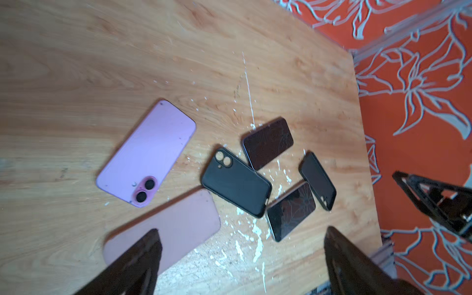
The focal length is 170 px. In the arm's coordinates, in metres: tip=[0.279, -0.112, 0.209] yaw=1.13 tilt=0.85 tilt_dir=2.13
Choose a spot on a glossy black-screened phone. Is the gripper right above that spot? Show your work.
Glossy black-screened phone: pixel (269, 141)
Where the gripper would land: (172, 202)
Error right in the picture ≈ 0.198 m
Error up in the picture ≈ 0.109 m
Picture right, in the arm's axes = (cos(yaw), sin(yaw)) = (cos(1.13), sin(1.13)) = (0.427, 0.904)
Picture up, in the arm's axes = (-sin(yaw), cos(yaw)) = (-0.904, 0.427)
Move = error right × picture right + error up × picture up = 0.198 × (0.427, 0.904) + 0.109 × (-0.904, 0.427) = (-0.014, 0.226) m
New position = tip + move = (0.279, -0.112) + (-0.014, 0.226) = (0.265, 0.114) m
Distance to move = √((-0.014)² + 0.226²) = 0.226 m
Lined up (within 0.02 m)? 0.226 ≥ 0.02, so no
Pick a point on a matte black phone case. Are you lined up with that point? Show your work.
Matte black phone case: pixel (235, 182)
Where the gripper would land: (172, 202)
Error right in the picture ≈ 0.112 m
Error up in the picture ≈ 0.026 m
Picture right, in the arm's axes = (cos(yaw), sin(yaw)) = (cos(1.13), sin(1.13)) = (0.427, 0.904)
Picture up, in the arm's axes = (-sin(yaw), cos(yaw)) = (-0.904, 0.427)
Move = error right × picture right + error up × picture up = 0.112 × (0.427, 0.904) + 0.026 × (-0.904, 0.427) = (0.024, 0.112) m
New position = tip + move = (0.279, -0.112) + (0.024, 0.112) = (0.303, 0.000) m
Distance to move = √(0.024² + 0.112²) = 0.115 m
Lined up (within 0.02 m)? 0.115 ≥ 0.02, so no
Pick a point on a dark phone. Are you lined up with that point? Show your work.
Dark phone: pixel (312, 171)
Where the gripper would land: (172, 202)
Error right in the picture ≈ 0.349 m
Error up in the picture ≈ 0.051 m
Picture right, in the arm's axes = (cos(yaw), sin(yaw)) = (cos(1.13), sin(1.13)) = (0.427, 0.904)
Picture up, in the arm's axes = (-sin(yaw), cos(yaw)) = (-0.904, 0.427)
Move = error right × picture right + error up × picture up = 0.349 × (0.427, 0.904) + 0.051 × (-0.904, 0.427) = (0.103, 0.337) m
New position = tip + move = (0.279, -0.112) + (0.103, 0.337) = (0.382, 0.225) m
Distance to move = √(0.103² + 0.337²) = 0.352 m
Lined up (within 0.02 m)? 0.352 ≥ 0.02, so no
